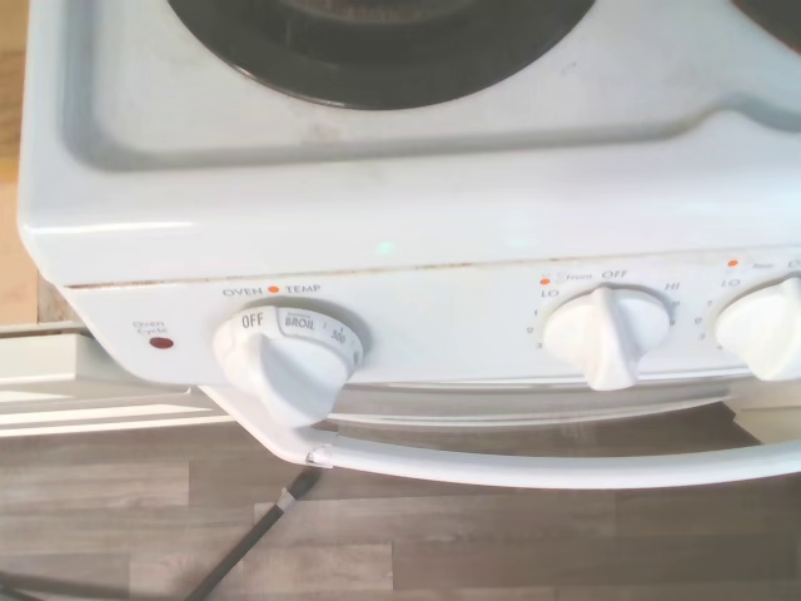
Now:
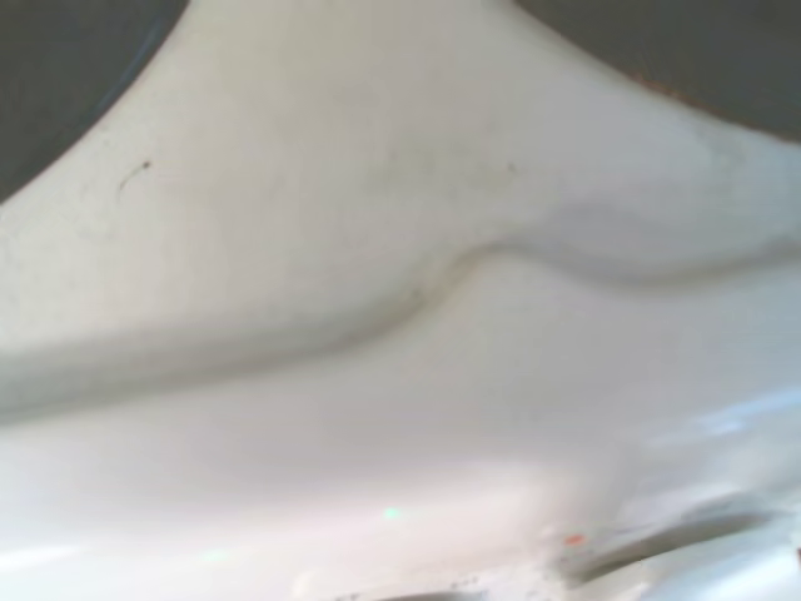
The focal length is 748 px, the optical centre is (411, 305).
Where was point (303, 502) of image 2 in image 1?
[631, 195]
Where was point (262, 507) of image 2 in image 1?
[616, 194]
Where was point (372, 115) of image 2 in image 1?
[669, 52]
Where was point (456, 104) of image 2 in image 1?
[706, 50]
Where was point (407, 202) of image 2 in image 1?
[680, 89]
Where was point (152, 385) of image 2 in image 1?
[572, 147]
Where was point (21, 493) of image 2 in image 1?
[530, 174]
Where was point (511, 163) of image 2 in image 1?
[728, 77]
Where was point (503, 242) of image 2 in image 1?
[722, 109]
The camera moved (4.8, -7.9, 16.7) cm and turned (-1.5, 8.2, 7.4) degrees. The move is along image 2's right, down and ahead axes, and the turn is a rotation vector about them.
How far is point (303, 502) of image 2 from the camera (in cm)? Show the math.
In image 1: (631, 195)
Lens distortion: small
Without the rotation = (631, 195) rotated by (1.5, -8.2, -7.4) degrees = (503, 158)
Shift in y = 158 - 502 = -344 px
Pixels from centre = 158 - 305 = -147 px
Depth = (focal length * move down - pixels from centre * move ahead) / shift = (748 * (-7.9) - (-147) * 16.7) / (-344) = (-5909.2 - (-2454.9)) / (-344) = -3454.3 / (-344) = 10.0 cm
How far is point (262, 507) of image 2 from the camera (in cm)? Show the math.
In image 1: (616, 194)
Lens distortion: small
Without the rotation = (616, 194) rotated by (1.5, -8.2, -7.4) degrees = (489, 159)
Shift in y = 159 - 507 = -348 px
Pixels from centre = 159 - 305 = -146 px
Depth = (focal length * move down - pixels from centre * move ahead) / shift = (748 * (-7.9) - (-146) * 16.7) / (-348) = (-5909.2 - (-2438.2)) / (-348) = -3471 / (-348) = 10.0 cm
